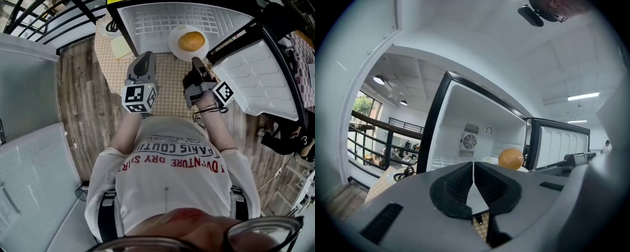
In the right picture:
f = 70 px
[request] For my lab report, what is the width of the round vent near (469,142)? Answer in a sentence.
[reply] The breadth of the round vent near (469,142) is about 8.0 centimetres.
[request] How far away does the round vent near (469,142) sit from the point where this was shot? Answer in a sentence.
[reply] In this image, the depth of the round vent near (469,142) is roughly 40.4 centimetres.
